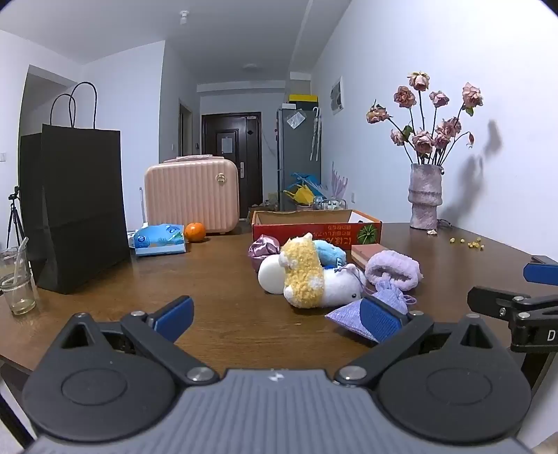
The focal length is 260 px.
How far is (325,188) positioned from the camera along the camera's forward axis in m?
3.162

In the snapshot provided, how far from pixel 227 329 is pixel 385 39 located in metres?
1.830

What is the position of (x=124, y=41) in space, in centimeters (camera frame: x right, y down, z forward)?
(-184.2, -231.4, 208.1)

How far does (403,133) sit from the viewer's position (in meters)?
0.752

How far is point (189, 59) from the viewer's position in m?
3.066

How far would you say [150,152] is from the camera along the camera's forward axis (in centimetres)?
266.9

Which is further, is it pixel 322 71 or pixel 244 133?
pixel 244 133

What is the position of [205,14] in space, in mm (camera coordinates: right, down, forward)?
(-756, -2312, 1941)

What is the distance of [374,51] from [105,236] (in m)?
1.919

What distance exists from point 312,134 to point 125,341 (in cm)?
345.9

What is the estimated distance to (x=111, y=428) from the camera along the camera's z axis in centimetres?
3.3

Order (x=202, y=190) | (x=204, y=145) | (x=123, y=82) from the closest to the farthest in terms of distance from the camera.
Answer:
(x=202, y=190)
(x=123, y=82)
(x=204, y=145)

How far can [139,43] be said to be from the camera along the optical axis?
2.232 metres

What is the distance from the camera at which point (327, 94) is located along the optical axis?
8.889ft

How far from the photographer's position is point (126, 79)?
2.397 metres

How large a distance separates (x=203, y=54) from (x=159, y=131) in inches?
56.22

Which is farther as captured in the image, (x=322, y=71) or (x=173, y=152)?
(x=173, y=152)

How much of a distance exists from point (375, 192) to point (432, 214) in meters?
0.980

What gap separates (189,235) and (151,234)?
0.132m

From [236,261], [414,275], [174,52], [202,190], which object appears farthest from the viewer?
[174,52]

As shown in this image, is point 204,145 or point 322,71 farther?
point 204,145

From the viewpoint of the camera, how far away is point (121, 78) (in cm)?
238.6

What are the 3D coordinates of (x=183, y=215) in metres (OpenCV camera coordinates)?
(-0.296, -0.057, 0.782)
